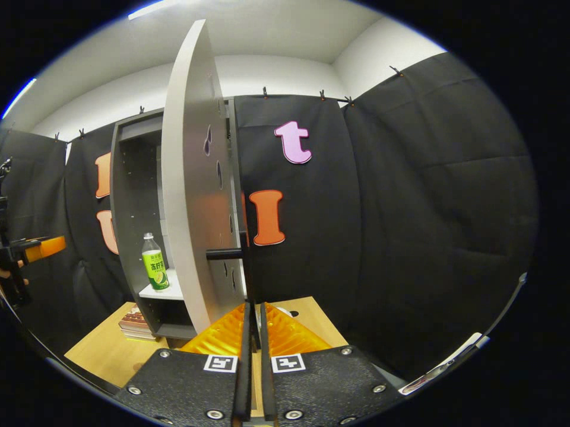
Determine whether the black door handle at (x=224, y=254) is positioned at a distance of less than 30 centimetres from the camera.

yes

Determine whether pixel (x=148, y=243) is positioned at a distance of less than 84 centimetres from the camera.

yes

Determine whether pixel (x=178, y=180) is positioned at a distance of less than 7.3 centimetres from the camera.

no

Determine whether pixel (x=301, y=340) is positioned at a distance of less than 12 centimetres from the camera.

yes

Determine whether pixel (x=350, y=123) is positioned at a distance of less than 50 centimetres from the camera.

no

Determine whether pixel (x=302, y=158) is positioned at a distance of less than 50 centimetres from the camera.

no

